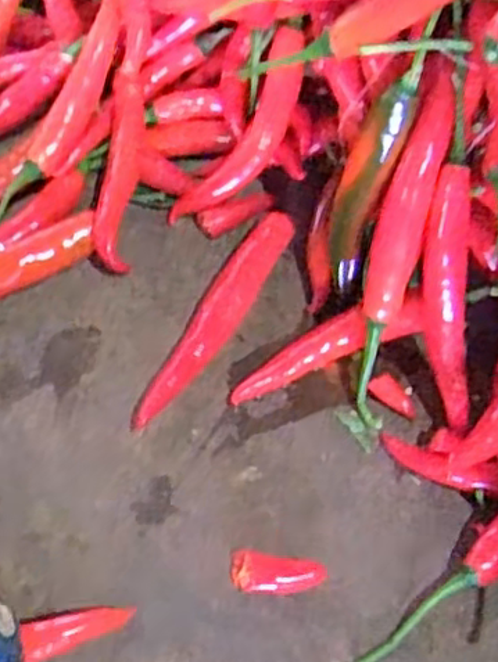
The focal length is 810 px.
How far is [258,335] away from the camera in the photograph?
432 millimetres

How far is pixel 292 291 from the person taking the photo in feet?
1.479

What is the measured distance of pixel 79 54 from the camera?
0.465 metres

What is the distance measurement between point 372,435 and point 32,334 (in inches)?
7.26

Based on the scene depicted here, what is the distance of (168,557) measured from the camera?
1.205ft

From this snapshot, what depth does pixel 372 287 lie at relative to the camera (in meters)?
0.384

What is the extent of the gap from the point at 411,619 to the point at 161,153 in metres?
0.296

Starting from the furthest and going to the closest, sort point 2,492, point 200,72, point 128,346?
1. point 200,72
2. point 128,346
3. point 2,492

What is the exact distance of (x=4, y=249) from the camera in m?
0.441

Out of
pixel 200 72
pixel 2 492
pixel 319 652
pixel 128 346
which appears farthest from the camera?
pixel 200 72

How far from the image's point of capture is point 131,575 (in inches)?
14.27

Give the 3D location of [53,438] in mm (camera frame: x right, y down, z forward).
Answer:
(-96, 53, 401)

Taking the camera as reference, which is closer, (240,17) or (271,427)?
(271,427)

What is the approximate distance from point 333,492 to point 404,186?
0.146 m

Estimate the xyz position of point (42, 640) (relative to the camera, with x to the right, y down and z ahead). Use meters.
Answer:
(-0.087, 0.130, 0.332)

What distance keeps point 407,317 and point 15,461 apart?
207mm

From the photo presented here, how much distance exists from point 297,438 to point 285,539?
52 millimetres

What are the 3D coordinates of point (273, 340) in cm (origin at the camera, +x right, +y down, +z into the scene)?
(1.3, 0.5, 42.9)

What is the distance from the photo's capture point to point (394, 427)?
1.317 ft

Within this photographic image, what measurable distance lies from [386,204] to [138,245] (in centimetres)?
15.7

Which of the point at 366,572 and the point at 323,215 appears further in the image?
the point at 323,215

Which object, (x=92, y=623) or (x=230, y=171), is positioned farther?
(x=230, y=171)

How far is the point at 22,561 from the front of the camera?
0.367 m
